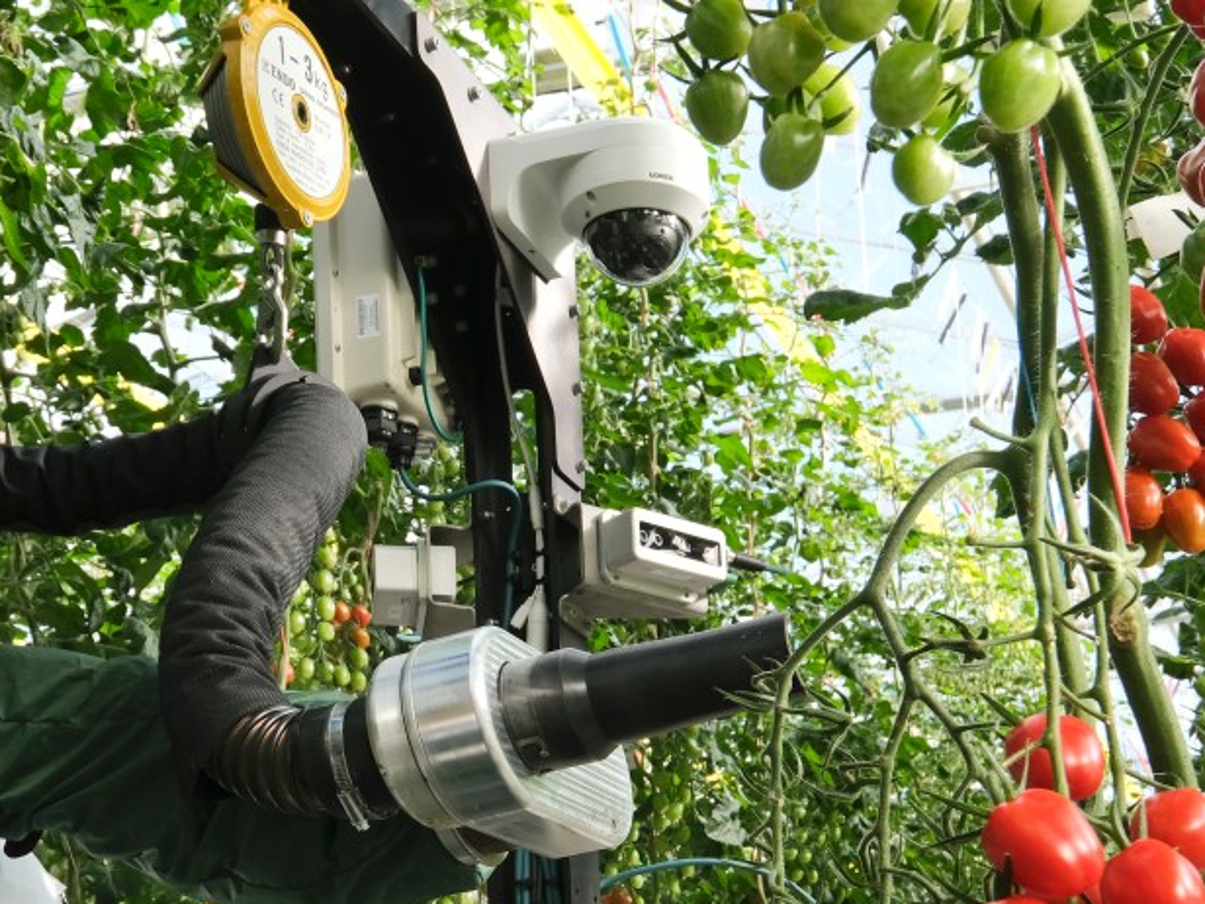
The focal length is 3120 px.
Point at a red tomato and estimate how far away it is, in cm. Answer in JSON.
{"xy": [1043, 844], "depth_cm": 117.0}
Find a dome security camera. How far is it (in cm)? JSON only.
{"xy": [603, 194], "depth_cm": 199.0}
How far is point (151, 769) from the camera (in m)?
1.46
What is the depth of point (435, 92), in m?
1.99
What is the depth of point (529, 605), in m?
2.00
